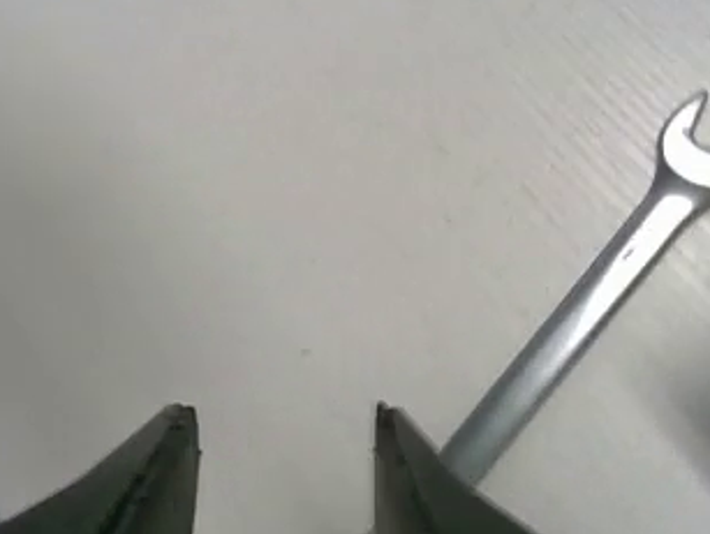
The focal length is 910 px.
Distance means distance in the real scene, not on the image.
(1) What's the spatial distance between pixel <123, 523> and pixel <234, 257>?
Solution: 21.8 cm
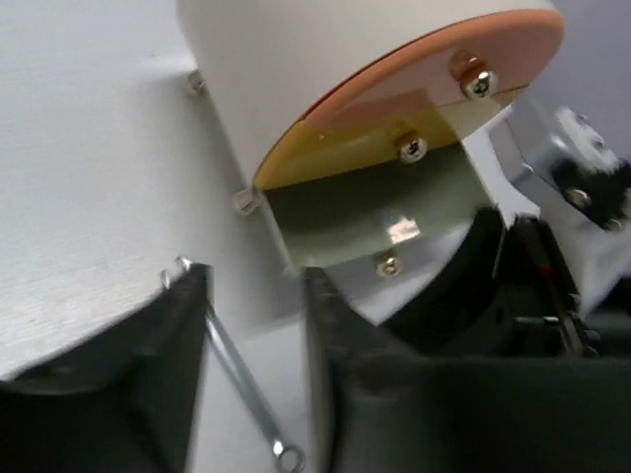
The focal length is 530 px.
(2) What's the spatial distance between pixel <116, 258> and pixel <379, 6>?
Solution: 26.4 cm
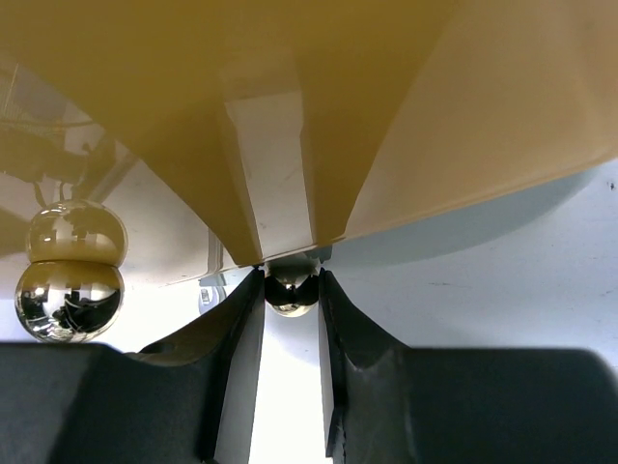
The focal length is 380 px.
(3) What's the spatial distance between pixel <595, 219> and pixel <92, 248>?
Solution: 16.1 cm
